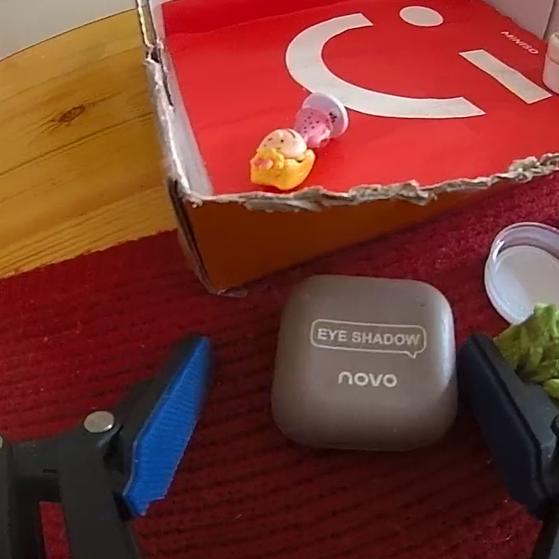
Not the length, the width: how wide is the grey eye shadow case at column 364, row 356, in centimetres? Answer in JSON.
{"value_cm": 4.5}

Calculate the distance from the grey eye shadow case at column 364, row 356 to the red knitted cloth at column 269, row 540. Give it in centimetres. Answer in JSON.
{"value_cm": 5.6}

